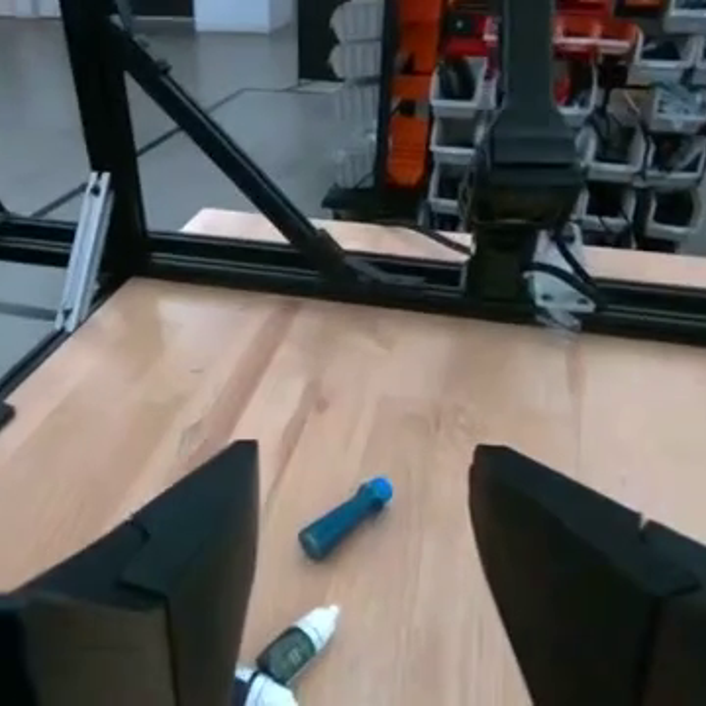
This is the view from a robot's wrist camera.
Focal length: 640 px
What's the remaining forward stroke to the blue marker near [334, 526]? Roughly 20.5 cm.
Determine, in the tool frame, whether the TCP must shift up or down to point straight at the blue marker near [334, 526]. Down.
